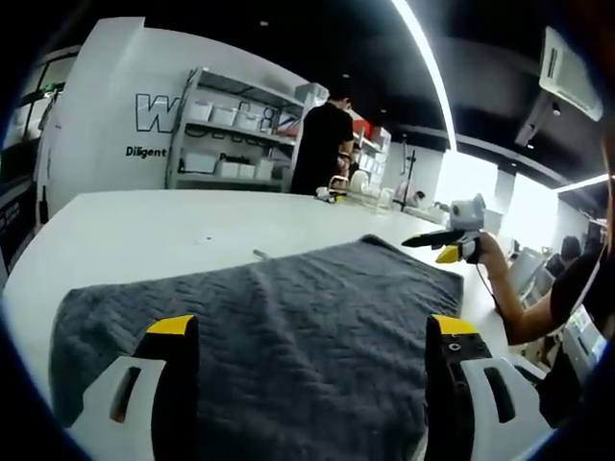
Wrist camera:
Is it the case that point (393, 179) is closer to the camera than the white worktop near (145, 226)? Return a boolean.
False

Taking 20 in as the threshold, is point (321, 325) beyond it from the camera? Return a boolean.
False

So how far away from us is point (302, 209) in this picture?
Around 34.4 in.

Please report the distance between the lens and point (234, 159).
Looks like 101.6 in.

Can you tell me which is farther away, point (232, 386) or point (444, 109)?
Point (444, 109).

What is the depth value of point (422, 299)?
Maybe 12.3 in.

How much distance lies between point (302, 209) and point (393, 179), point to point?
Around 206.9 in, point to point.

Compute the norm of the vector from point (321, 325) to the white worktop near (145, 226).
Around 17.0 in.

